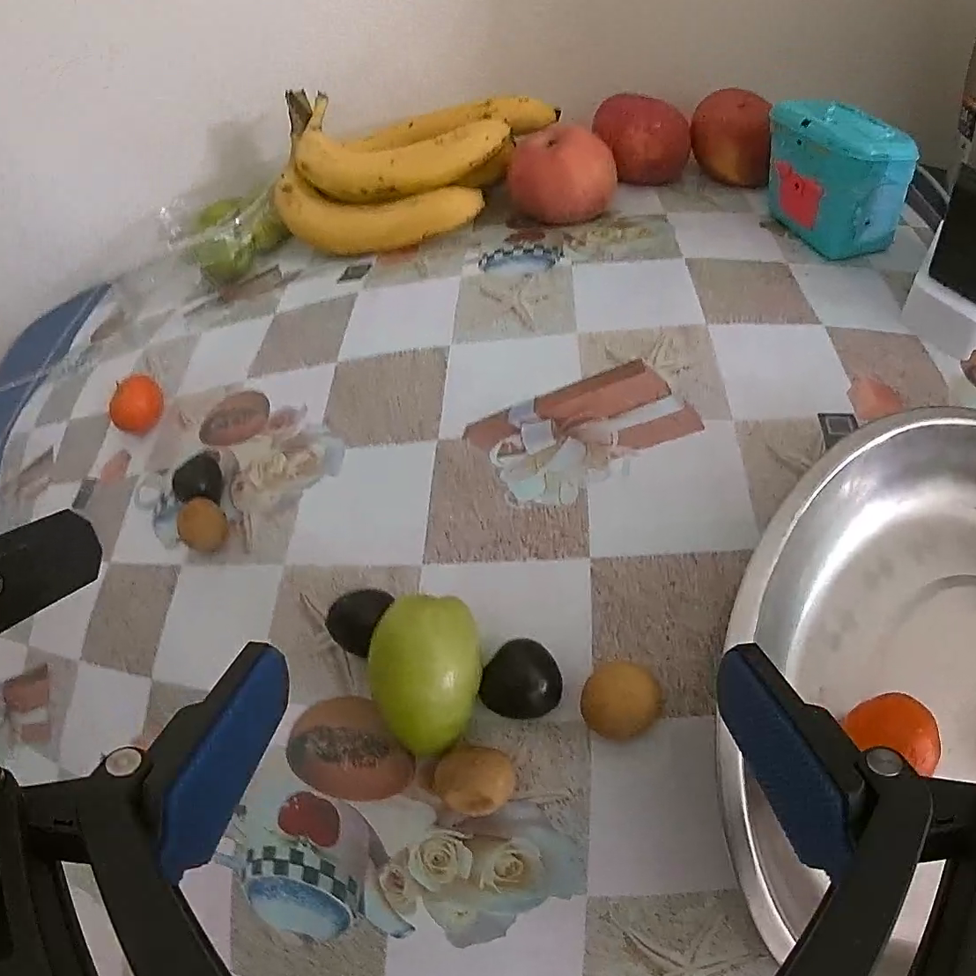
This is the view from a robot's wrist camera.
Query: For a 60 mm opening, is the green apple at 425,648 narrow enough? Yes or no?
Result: Yes.
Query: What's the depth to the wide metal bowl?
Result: Approximately 162 mm.
